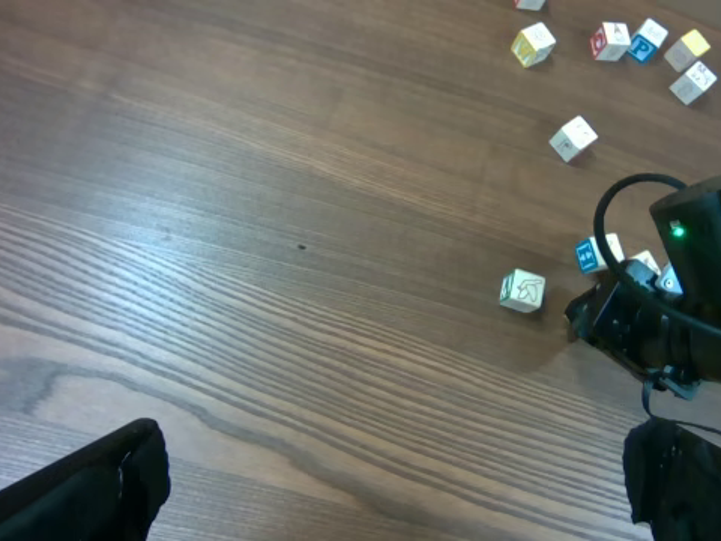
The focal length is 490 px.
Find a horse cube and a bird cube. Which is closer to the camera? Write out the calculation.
Horse cube: pixel (609, 39), depth ≈ 54.2 cm
Bird cube: pixel (521, 286), depth ≈ 44.0 cm
Depths: 44.0 < 54.2
Closer: bird cube
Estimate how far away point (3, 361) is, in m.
0.376
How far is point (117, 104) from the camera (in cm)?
44.8
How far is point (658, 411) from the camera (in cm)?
46.3
